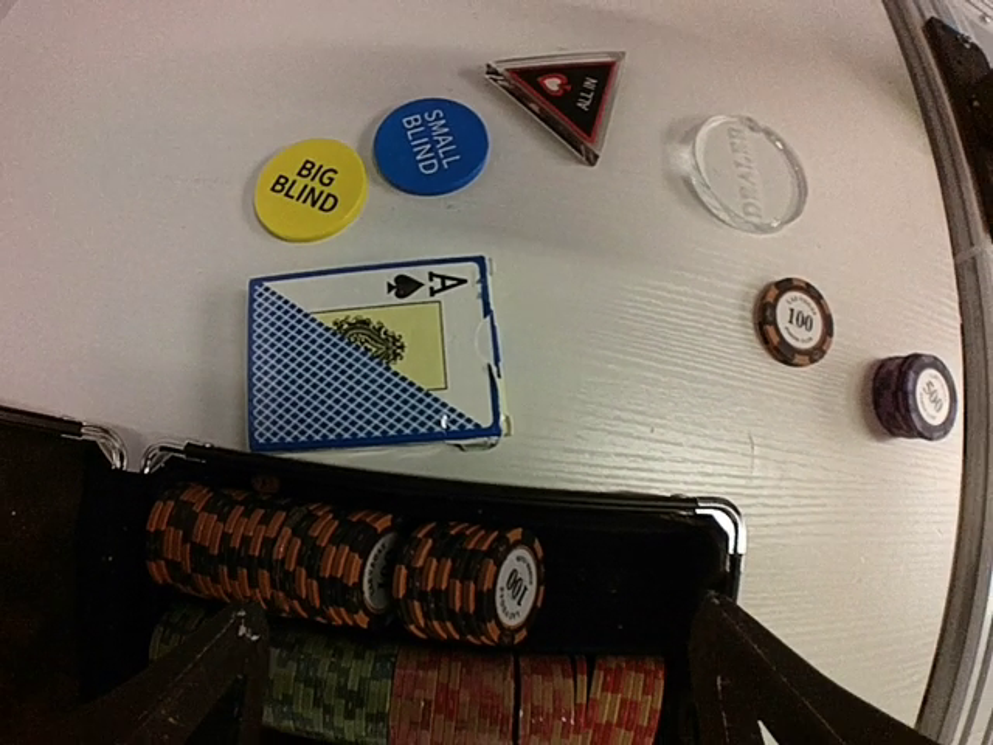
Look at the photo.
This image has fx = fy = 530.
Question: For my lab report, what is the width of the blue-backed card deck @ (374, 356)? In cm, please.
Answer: 6.4 centimetres

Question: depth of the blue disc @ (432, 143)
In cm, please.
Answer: 21.4 centimetres

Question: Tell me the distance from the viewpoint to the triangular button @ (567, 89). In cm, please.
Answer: 22.1 centimetres

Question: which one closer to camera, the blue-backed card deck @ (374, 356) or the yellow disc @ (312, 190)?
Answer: the blue-backed card deck

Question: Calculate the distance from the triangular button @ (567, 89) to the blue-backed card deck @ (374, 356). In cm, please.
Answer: 15.2 centimetres

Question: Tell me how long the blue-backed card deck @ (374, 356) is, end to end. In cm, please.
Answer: 9.0 centimetres

